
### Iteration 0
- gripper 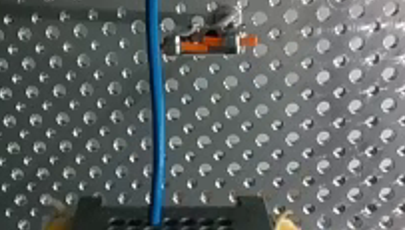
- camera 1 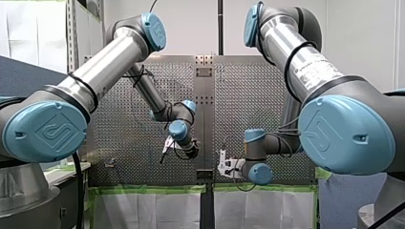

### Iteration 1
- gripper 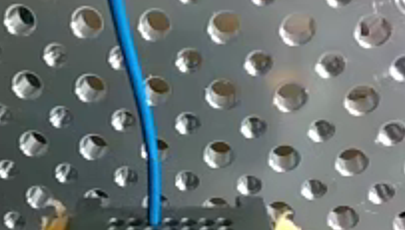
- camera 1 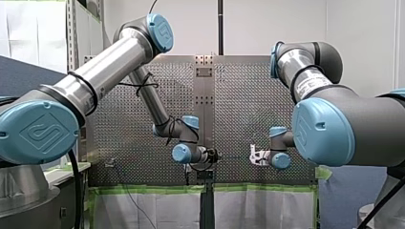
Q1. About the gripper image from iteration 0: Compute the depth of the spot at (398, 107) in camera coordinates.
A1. Close to 400 millimetres.

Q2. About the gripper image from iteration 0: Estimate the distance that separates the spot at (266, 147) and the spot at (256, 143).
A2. approx 7 millimetres

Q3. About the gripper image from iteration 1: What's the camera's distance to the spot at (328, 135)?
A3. Roughly 186 millimetres.

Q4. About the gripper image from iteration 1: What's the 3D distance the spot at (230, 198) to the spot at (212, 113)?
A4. approx 31 millimetres

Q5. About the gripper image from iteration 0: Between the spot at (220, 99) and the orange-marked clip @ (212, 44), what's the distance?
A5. About 168 millimetres, straight-line.

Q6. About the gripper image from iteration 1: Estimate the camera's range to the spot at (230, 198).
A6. About 195 millimetres from the camera.

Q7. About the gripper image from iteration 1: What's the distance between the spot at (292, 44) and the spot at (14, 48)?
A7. About 82 millimetres, straight-line.

